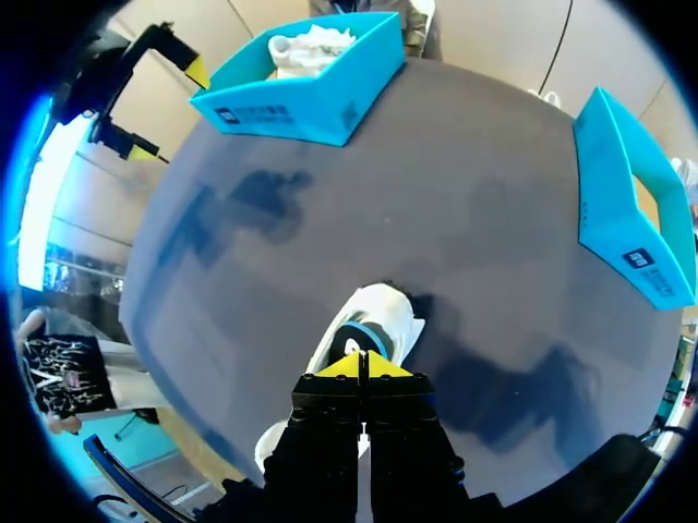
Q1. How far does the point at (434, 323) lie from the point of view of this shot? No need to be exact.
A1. About 0.27 m.

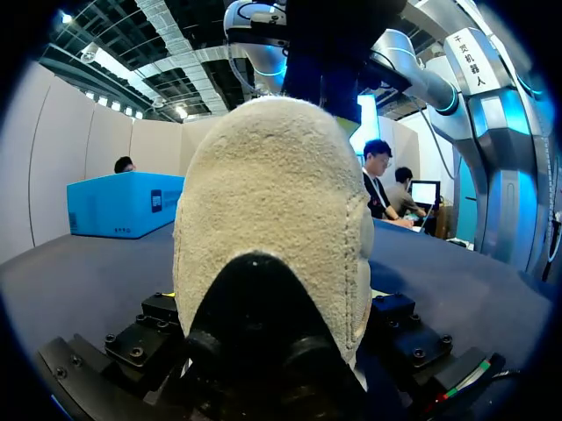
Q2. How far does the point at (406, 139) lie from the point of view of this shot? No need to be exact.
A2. About 2.17 m.

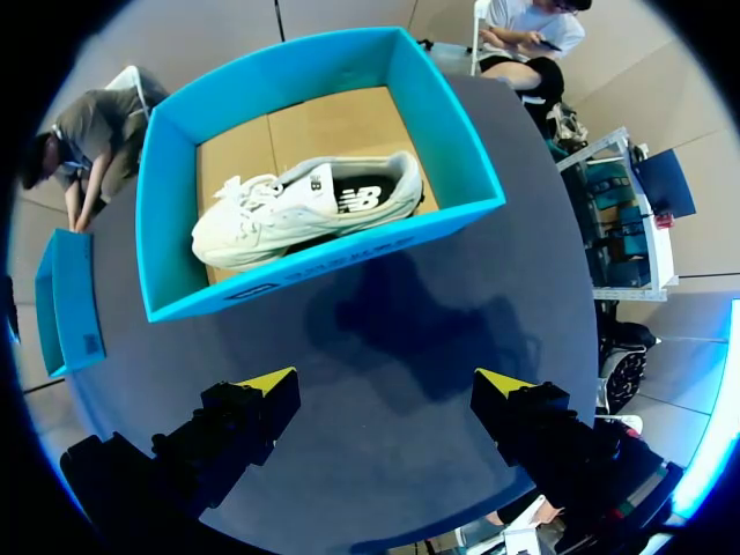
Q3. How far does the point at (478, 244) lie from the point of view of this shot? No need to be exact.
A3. About 0.35 m.

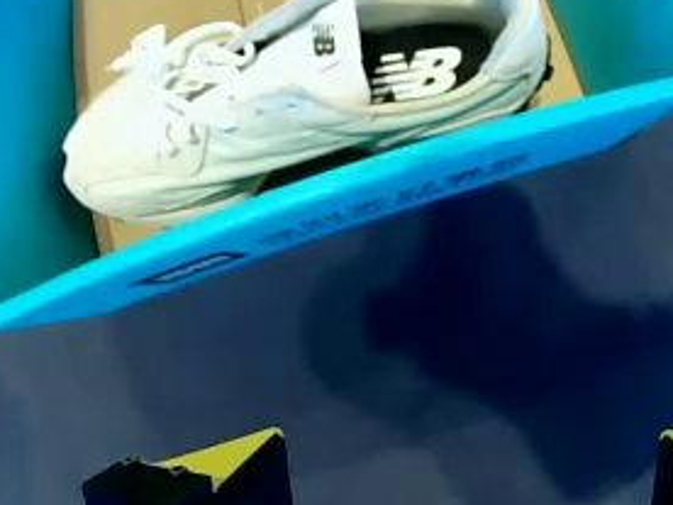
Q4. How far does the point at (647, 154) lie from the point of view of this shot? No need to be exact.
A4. About 0.30 m.

